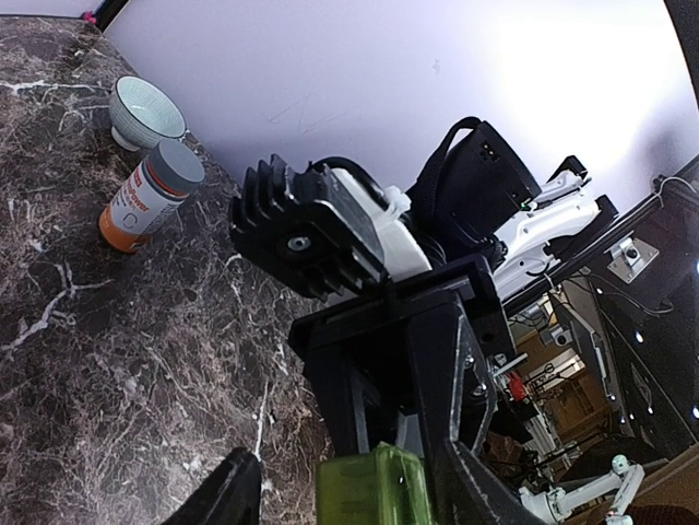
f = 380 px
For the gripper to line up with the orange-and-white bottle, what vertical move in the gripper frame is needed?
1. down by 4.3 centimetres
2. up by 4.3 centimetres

2

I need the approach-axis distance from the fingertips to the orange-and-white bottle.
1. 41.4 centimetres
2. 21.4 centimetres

2

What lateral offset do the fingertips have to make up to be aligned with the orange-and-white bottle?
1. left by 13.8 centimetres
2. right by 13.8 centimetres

1

